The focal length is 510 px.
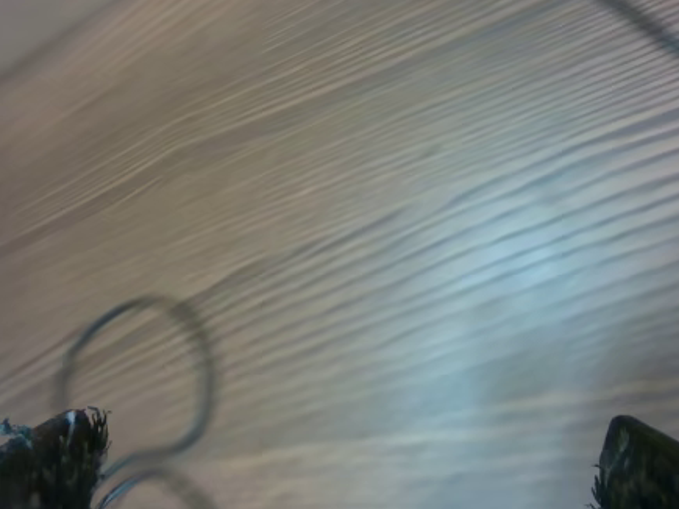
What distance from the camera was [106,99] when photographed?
416 mm

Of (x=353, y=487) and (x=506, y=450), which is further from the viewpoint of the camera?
(x=353, y=487)

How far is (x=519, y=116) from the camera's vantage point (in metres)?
0.27

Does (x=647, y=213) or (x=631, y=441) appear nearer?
(x=631, y=441)

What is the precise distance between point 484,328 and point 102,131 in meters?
0.34

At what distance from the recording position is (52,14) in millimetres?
428

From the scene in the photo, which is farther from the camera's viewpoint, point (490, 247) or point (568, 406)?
point (490, 247)

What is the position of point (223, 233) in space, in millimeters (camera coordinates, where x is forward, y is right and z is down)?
(350, -79, -14)

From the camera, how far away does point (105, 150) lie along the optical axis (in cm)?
41.0

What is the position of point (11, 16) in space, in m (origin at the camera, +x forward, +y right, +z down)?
(0.422, -0.269, -0.196)

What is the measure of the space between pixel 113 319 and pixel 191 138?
0.15m

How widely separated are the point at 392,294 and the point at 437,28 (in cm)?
16.1

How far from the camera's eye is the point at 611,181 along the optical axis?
251mm

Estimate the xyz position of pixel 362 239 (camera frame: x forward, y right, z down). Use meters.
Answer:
(0.306, 0.015, -0.009)

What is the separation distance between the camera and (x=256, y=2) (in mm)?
361

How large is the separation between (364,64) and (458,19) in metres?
0.06

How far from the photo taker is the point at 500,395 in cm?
26.2

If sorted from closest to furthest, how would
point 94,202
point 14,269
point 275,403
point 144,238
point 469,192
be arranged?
point 469,192 → point 275,403 → point 144,238 → point 94,202 → point 14,269

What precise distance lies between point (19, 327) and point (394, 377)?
0.33m

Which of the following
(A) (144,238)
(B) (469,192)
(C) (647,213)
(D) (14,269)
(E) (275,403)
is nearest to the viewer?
(C) (647,213)

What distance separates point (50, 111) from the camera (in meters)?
0.44

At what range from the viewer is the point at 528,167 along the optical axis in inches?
10.58

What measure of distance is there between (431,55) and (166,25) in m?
0.22
